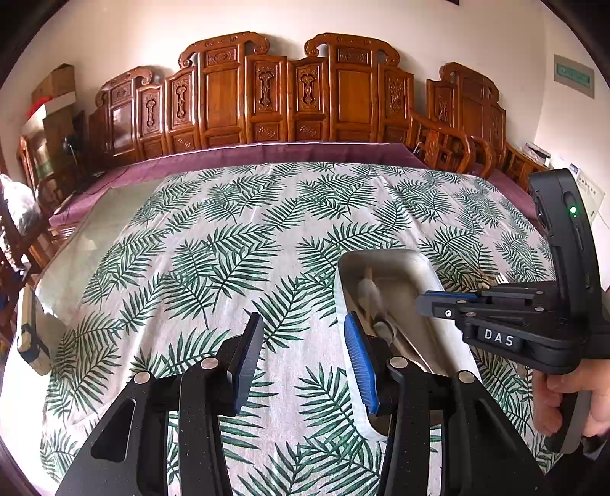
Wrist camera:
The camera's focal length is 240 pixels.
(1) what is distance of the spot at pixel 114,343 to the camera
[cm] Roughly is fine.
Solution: 22 centimeters
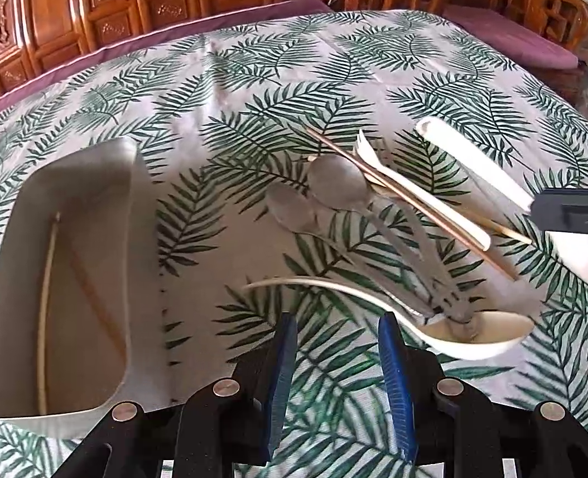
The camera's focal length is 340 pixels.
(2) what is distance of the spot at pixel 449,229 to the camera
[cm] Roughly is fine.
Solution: 23 centimeters
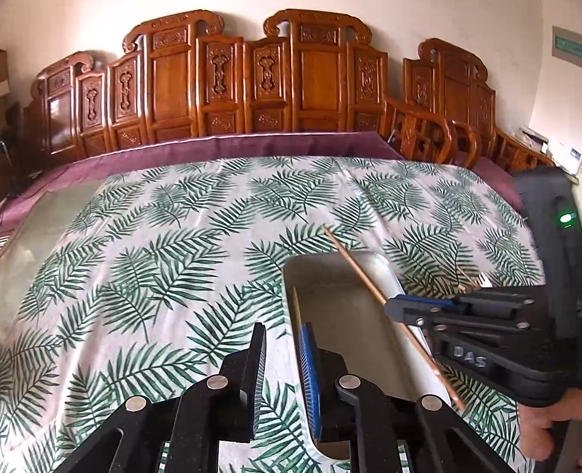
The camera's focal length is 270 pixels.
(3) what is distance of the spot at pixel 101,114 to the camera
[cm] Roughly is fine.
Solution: 102 centimeters
